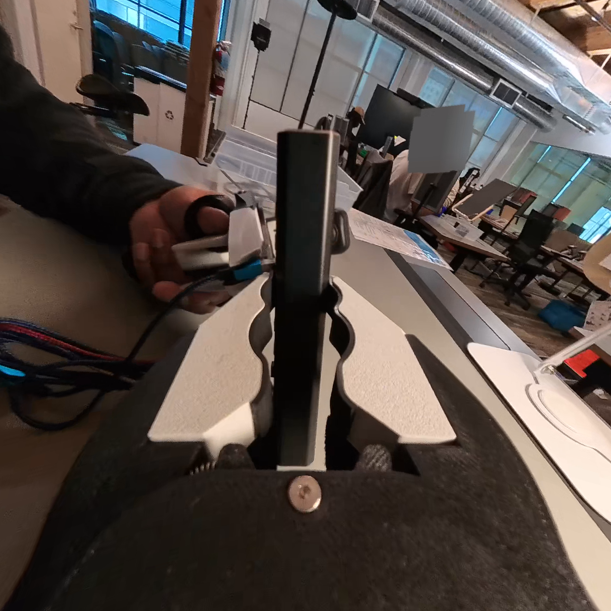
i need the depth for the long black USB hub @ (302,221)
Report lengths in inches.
Estimated at 4.6 inches.
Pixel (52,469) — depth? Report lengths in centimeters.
Looks like 14.6 centimeters.
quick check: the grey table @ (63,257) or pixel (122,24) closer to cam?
Closer: the grey table @ (63,257)
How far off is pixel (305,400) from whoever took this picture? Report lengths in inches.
Pixel (305,400) sits about 5.4 inches away.
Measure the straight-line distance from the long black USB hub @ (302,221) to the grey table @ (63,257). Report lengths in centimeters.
About 27.6 centimeters, straight-line.
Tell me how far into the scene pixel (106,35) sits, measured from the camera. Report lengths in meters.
Around 3.473 meters.
